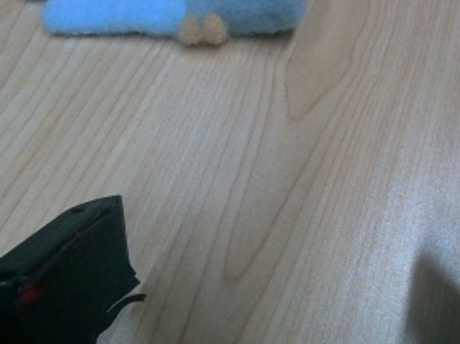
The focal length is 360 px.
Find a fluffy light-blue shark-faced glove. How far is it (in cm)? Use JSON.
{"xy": [198, 20], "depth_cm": 13.5}
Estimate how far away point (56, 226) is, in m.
0.073
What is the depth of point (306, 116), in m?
0.126
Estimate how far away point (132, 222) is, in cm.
11.1
